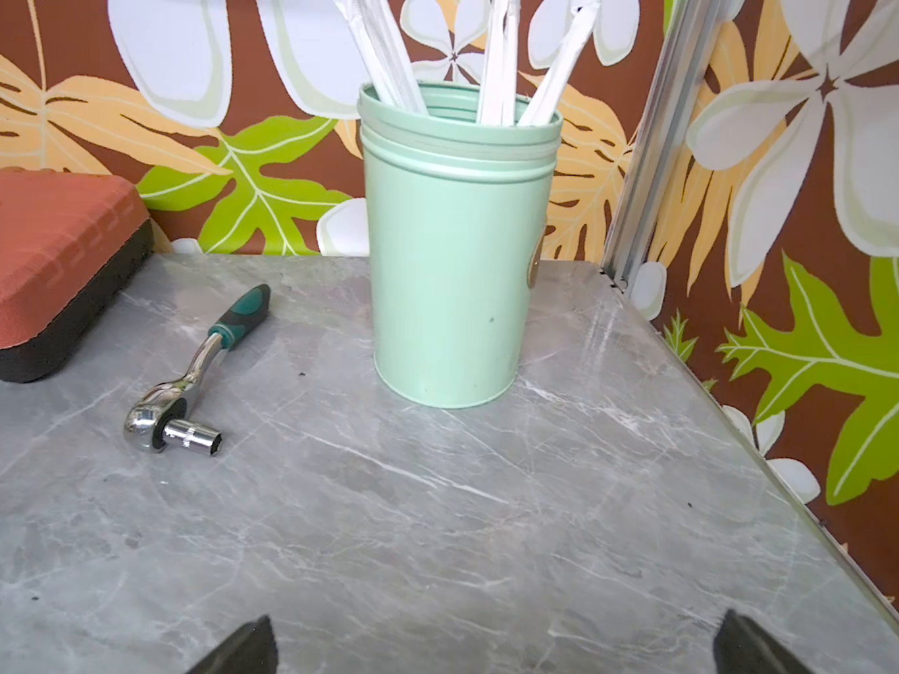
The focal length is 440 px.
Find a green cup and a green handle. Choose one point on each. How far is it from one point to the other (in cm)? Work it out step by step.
Green cup: at (459, 179), depth ≈ 20.6 cm
Green handle: at (249, 311), depth ≈ 31.1 cm
Gap across the image ≈ 15.9 cm
Depth gap = 31.1 - 20.6 = 10.5 cm
Straight-line distance = √(gap across the image² + depth gap²) = √(15.9² + 10.5²) = 19.1 cm
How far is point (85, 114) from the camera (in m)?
0.354
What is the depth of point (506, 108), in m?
0.255
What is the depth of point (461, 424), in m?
0.284
